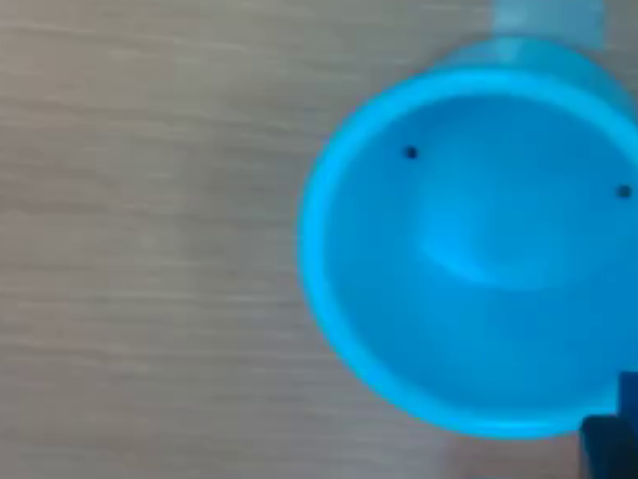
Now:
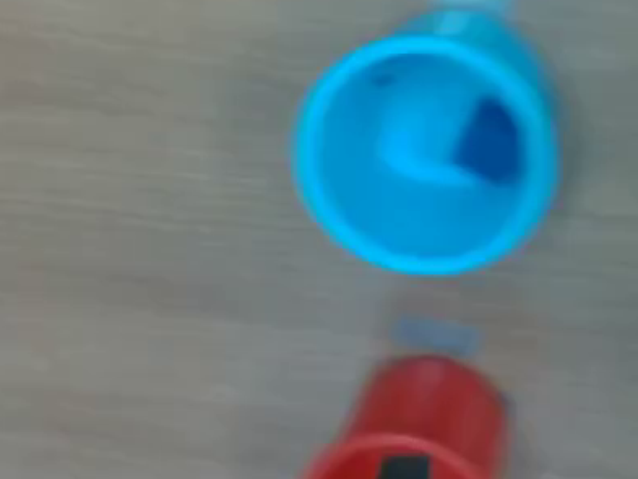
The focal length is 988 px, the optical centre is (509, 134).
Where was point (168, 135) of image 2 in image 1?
[124, 240]
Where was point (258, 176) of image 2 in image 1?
[252, 288]
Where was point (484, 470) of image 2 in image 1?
out of view
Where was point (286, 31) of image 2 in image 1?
[281, 83]
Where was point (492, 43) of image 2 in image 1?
[586, 74]
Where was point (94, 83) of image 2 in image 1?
[19, 175]
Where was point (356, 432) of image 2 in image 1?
out of view
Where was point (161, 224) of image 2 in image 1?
[122, 363]
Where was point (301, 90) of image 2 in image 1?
[305, 164]
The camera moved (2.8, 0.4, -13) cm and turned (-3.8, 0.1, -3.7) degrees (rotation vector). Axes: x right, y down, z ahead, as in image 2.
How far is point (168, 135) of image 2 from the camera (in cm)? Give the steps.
Match in image 1: (124, 240)
Lens distortion: small
Without the rotation = (124, 240) rotated by (3.8, -0.1, 3.7) degrees = (120, 149)
Shift in x = 120 - 168 = -48 px
Pixels from centre = 120 - 509 = -389 px
Depth = (focal length × move right - pixels from centre × move ahead) / shift = (988 × 2.8 - (-389) × (-13)) / (-48) = (2766.4 - 5057) / (-48) = -2290.6 / (-48) = 47.7 cm
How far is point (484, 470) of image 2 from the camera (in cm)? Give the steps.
Match in image 1: out of view, so can't triangulate
Estimated depth ≈ 44.3 cm
